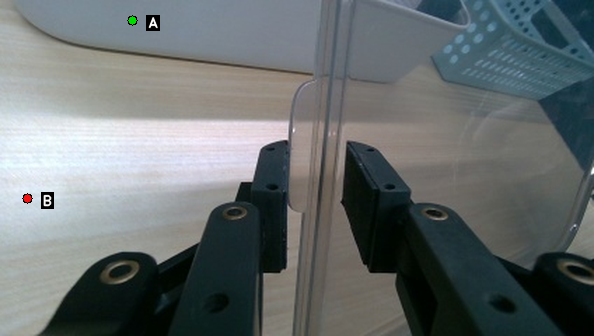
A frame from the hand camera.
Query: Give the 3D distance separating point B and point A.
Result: 9.7 centimetres
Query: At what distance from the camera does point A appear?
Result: 15.5 centimetres
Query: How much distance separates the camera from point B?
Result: 12.6 centimetres
